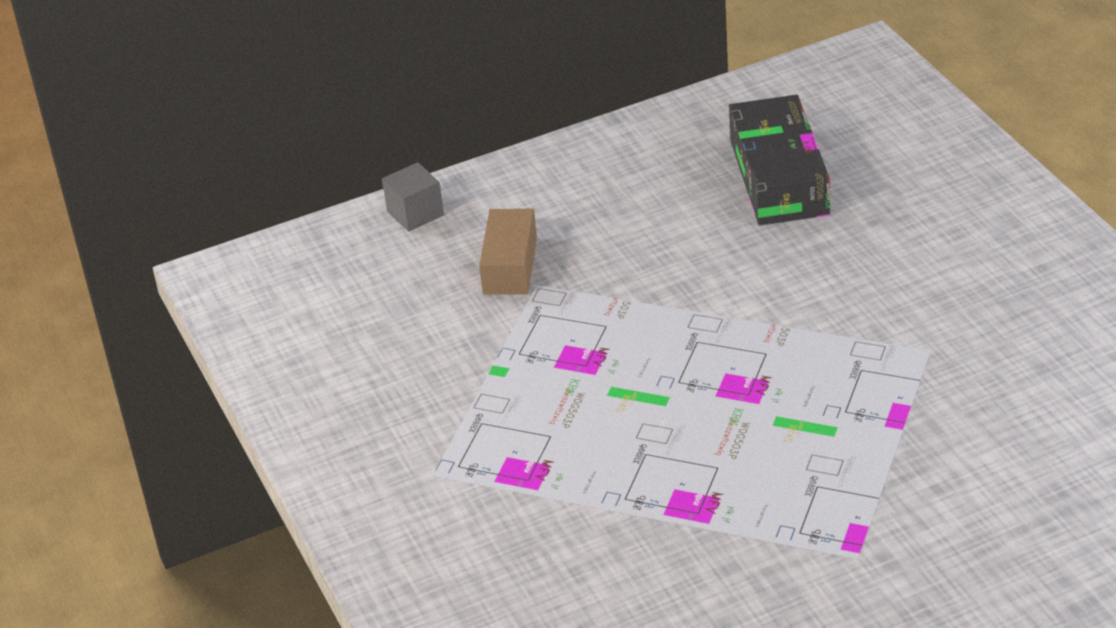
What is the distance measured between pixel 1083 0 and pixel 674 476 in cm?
170.3

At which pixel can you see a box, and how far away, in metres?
(508, 251), 1.739 metres

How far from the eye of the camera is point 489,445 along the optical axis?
1.623m

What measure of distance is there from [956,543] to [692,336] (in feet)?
0.891

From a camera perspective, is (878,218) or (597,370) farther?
(878,218)

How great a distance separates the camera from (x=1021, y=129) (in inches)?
113.46

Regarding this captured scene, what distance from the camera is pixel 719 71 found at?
2358 mm

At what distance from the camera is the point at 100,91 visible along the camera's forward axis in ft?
6.763

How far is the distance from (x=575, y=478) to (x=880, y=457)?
20.6cm

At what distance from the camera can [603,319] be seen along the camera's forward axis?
171.5 centimetres

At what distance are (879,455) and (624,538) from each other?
0.185 metres

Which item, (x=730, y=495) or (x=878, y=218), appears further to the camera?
(x=878, y=218)

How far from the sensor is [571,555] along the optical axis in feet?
5.041

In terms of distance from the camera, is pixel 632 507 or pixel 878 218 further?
pixel 878 218

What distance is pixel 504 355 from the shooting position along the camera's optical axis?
1.694 m

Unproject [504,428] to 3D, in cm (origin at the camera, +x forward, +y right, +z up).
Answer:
(163.5, -3.7, -8.0)

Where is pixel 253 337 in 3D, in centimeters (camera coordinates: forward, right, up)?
(173.1, -22.4, -1.7)

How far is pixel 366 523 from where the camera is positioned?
5.165 feet
